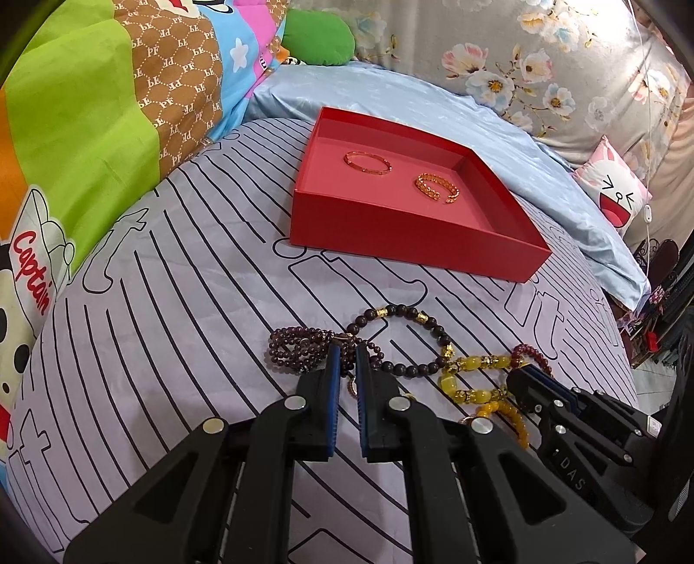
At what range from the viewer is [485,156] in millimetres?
413

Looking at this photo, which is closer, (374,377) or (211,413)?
(374,377)

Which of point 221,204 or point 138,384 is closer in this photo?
point 138,384

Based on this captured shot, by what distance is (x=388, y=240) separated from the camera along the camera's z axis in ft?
0.639

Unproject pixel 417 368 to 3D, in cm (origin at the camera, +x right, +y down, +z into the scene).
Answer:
(4.4, 5.4, 15.7)

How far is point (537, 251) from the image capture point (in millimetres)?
199

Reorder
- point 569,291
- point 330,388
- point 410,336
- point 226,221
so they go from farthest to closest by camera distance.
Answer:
point 569,291 → point 226,221 → point 410,336 → point 330,388

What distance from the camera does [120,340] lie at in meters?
0.119

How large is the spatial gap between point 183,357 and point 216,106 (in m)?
0.335

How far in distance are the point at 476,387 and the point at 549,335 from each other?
0.400 ft

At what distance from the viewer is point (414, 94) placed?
656 millimetres

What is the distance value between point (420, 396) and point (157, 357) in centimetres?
15.9

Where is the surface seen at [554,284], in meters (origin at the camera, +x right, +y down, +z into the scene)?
(0.262, 0.004, 0.262)

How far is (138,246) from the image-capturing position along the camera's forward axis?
0.161 meters

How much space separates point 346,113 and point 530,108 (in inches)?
43.73

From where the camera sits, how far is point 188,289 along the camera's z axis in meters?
0.155

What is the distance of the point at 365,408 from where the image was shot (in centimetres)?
7.4
